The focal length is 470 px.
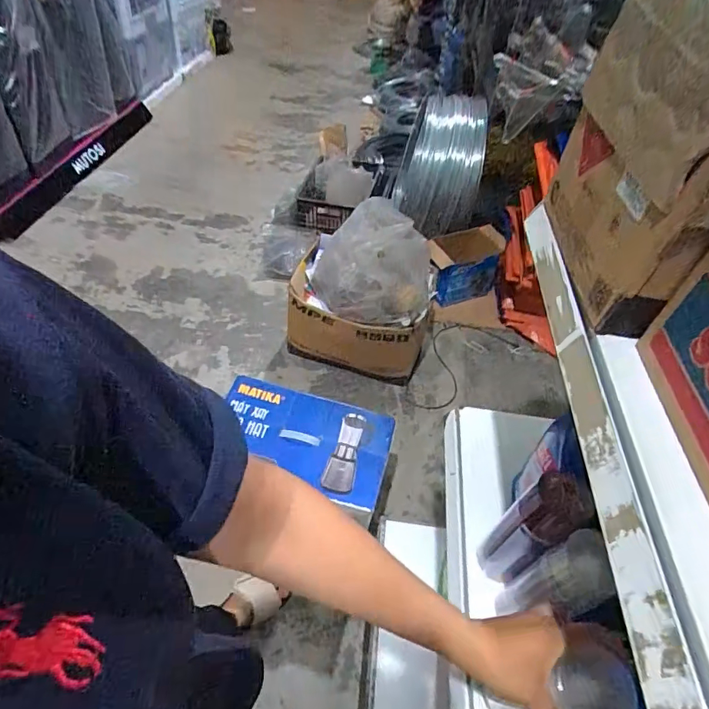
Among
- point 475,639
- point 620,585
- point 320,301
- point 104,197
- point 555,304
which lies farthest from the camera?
point 104,197

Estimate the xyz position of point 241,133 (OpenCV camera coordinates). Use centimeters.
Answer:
(-56.9, -110.9, 235.6)

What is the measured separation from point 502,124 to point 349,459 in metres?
1.40

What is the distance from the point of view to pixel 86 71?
6.650 ft

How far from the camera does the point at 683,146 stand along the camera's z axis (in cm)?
29.8

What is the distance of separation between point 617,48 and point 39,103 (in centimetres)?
219.5

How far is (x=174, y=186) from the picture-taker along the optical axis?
238.9 centimetres

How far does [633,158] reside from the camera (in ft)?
1.16

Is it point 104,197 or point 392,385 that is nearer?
point 392,385

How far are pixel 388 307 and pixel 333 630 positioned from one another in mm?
828

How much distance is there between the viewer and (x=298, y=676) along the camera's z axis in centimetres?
105.1

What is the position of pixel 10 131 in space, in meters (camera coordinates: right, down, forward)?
(-1.354, -0.876, 1.847)

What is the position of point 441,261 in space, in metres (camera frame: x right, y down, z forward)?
(0.343, -0.364, 1.847)

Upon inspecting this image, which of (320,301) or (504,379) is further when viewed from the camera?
(504,379)

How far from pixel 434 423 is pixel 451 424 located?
0.76 meters

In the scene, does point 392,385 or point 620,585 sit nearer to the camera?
point 620,585

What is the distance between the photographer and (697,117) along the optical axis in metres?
0.29

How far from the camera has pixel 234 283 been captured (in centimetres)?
187.9

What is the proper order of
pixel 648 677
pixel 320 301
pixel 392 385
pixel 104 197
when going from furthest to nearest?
1. pixel 104 197
2. pixel 392 385
3. pixel 320 301
4. pixel 648 677

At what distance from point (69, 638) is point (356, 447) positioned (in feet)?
3.07

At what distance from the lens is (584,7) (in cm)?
143.7

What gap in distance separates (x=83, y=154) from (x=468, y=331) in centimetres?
189.7

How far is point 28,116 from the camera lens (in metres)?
1.82
